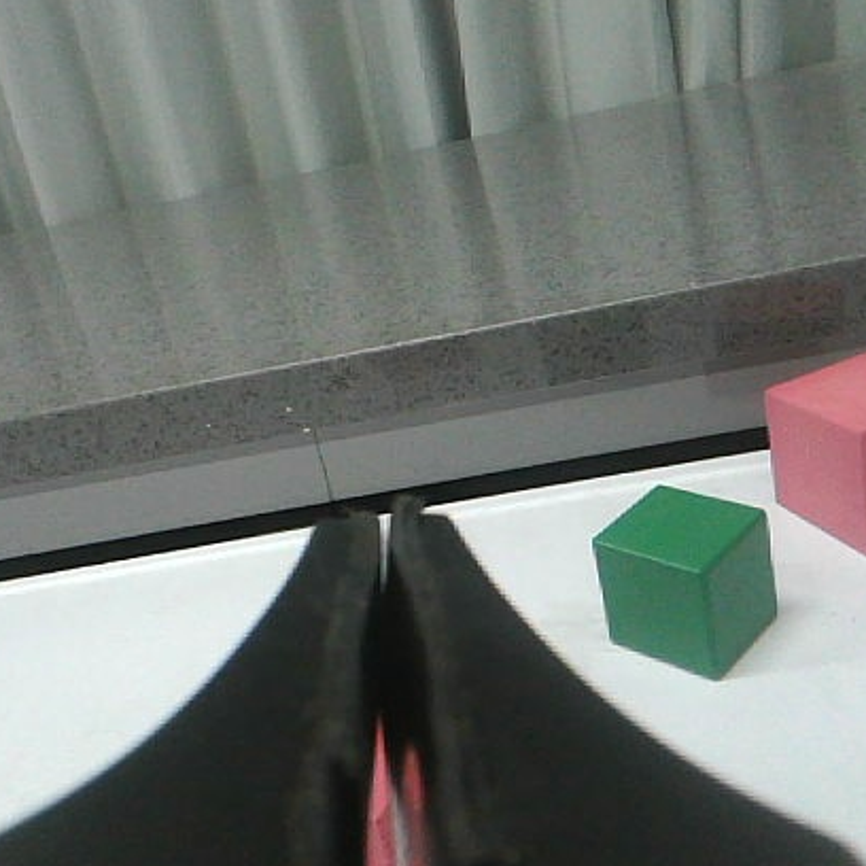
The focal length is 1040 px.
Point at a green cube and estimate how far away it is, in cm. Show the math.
Position in the image: (684, 561)
Endpoints: (597, 559), (774, 603)
Apparent size = √((774 - 597)² + (603 - 559)²) = 182 px
Physical size ≈ 7.2 cm
Depth = focal length · physical size / apparent size = 1040 · 7.2 / 182 = 41.1 cm
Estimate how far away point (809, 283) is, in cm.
51.5
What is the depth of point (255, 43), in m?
1.142
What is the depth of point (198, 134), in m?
1.169
